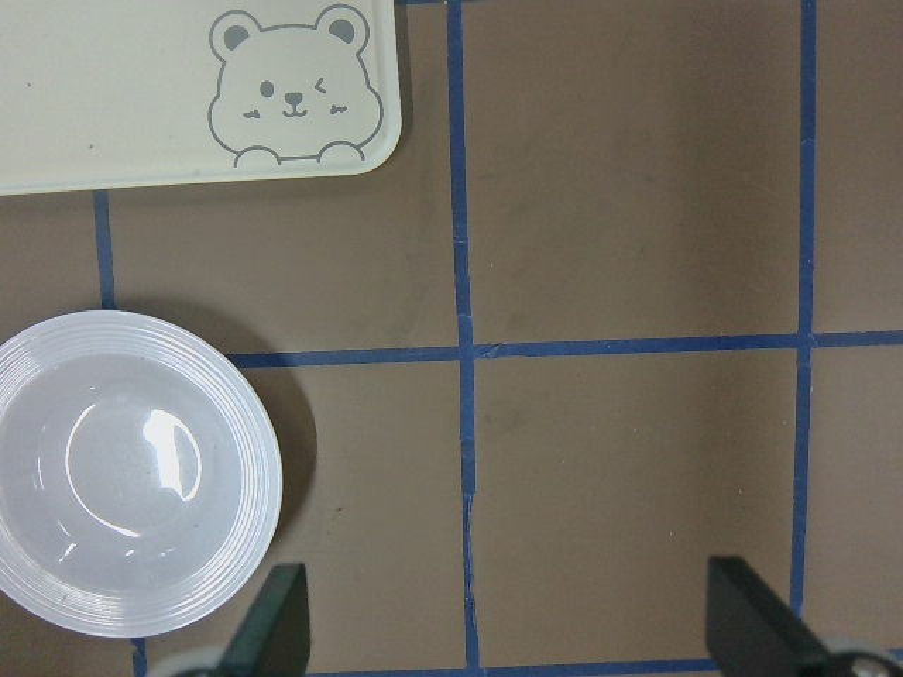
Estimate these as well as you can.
Question: Would a move to the left bring the gripper in line with the plate at x=143, y=468?
Answer: yes

Question: What is the projected distance from the fingertips to the plate at x=143, y=468 along the approach direction (centimetres)? Reply in plain English.
Answer: Still 29.8 centimeters.

